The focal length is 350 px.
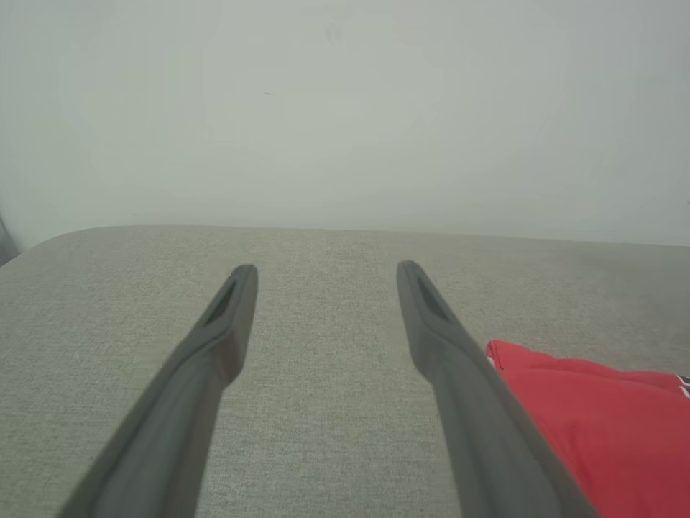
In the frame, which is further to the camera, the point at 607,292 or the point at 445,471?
the point at 607,292

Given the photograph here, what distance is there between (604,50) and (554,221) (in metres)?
0.302

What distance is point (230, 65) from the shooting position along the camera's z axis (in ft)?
1.793

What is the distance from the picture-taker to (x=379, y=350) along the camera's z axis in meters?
0.293

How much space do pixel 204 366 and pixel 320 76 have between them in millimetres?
578

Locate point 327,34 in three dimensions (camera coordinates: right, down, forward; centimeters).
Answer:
(-2.7, -34.4, 52.8)

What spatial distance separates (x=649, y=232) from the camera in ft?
2.349

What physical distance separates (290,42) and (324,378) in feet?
1.652

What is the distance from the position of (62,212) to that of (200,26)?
457 millimetres

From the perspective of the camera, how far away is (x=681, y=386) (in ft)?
0.805

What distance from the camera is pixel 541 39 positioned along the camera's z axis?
1.760 ft

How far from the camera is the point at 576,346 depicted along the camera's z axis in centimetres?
30.6

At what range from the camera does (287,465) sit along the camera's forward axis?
216mm

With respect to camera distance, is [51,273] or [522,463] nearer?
[522,463]

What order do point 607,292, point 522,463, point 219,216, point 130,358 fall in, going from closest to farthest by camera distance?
point 522,463
point 130,358
point 607,292
point 219,216

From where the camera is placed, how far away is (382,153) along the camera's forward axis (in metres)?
0.618

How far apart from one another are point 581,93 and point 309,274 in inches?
22.07

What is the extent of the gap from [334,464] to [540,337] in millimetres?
211

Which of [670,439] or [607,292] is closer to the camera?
[670,439]

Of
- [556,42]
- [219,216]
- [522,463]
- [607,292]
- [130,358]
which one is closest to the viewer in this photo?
[522,463]

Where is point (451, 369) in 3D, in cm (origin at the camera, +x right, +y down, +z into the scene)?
(2.2, 2.2, 7.2)

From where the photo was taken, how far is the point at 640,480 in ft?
0.604

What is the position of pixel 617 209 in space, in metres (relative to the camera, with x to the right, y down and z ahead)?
(0.541, -0.098, 0.688)
